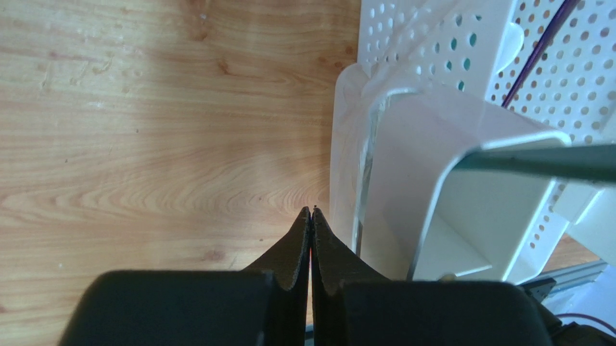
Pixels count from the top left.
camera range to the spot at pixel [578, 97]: 21.4 cm
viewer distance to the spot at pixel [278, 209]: 24.2 cm
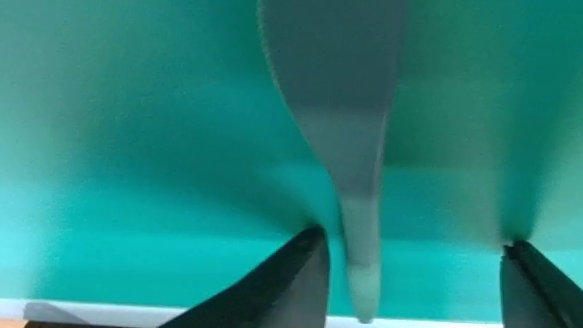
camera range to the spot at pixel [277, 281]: 11.2 cm
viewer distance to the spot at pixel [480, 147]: 10.3 cm
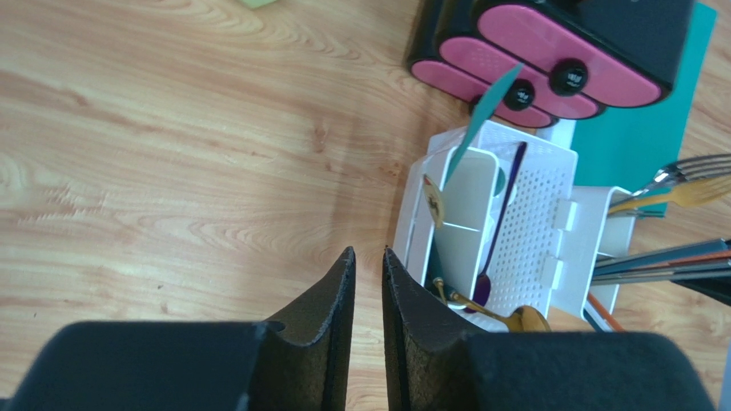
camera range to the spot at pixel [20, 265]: 30.9 cm
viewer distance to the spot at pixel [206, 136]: 35.4 cm
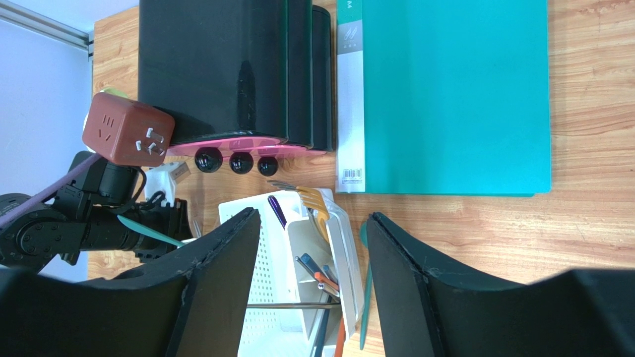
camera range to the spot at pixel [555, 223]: 34.1 cm
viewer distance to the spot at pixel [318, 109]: 41.2 cm
